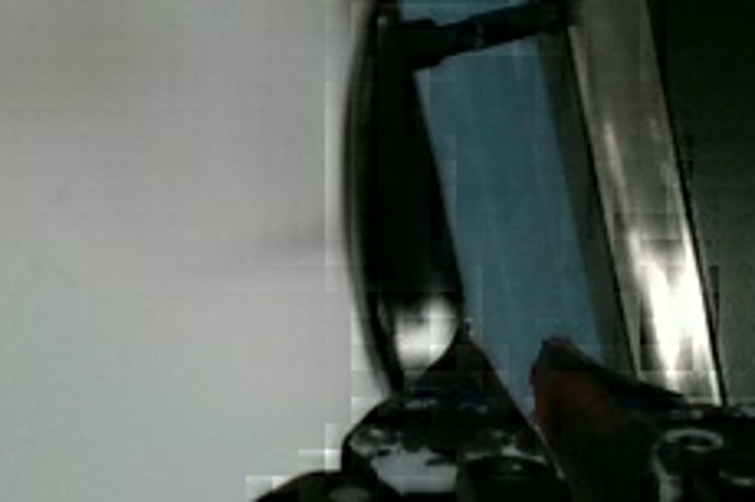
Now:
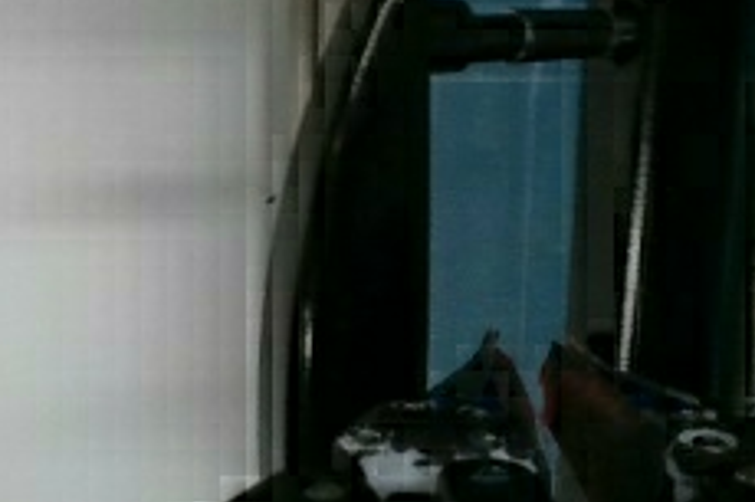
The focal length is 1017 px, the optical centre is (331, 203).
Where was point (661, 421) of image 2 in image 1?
on the gripper
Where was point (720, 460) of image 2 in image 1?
on the gripper
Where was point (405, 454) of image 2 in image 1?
on the gripper
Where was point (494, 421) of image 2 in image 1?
on the gripper
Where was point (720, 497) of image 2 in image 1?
on the gripper
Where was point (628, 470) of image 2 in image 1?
on the gripper
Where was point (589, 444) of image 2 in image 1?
on the gripper
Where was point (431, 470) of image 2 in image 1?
on the gripper
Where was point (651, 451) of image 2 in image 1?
on the gripper
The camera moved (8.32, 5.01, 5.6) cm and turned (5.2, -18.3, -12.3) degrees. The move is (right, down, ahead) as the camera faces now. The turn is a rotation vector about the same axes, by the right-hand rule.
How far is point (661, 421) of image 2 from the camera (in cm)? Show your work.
Same point in image 1: it moves with the camera, so can't triangulate
Depth by eye ~ 13.1 cm
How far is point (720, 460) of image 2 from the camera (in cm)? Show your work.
Same point in image 1: it moves with the camera, so can't triangulate
Depth by eye ~ 12.0 cm
